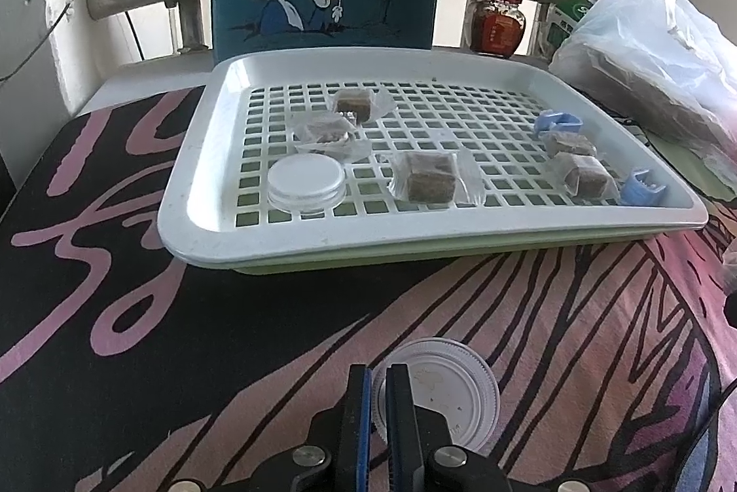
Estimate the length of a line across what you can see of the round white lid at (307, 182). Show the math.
Real span ≈ 3.7 cm
Edge pixels: (267, 182), (344, 182)
Span in the image = 344 - 267 = 77 px
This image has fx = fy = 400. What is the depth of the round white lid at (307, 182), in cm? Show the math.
Distance from the camera = focal length · real span / span in the image = 400 · 3.7 / 77 = 19.2 cm
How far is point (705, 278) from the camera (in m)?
0.20
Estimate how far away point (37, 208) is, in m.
0.20
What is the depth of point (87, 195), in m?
0.21
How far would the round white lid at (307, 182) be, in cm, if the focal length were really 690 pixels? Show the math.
Distance from the camera = focal length · real span / span in the image = 690 · 3.7 / 77 = 33.2 cm
